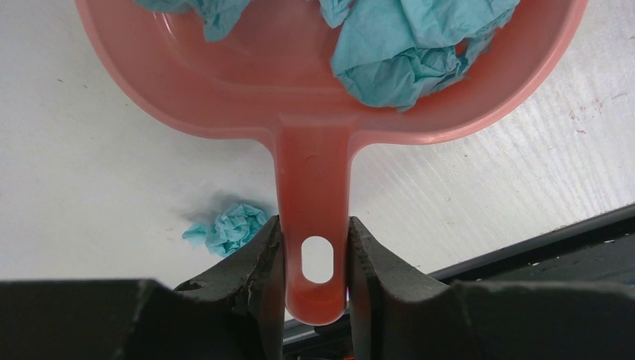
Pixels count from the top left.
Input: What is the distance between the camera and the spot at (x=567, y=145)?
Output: 15.6 cm
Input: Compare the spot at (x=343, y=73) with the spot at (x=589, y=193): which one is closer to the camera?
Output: the spot at (x=343, y=73)
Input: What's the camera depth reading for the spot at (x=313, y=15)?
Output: 12.0 cm
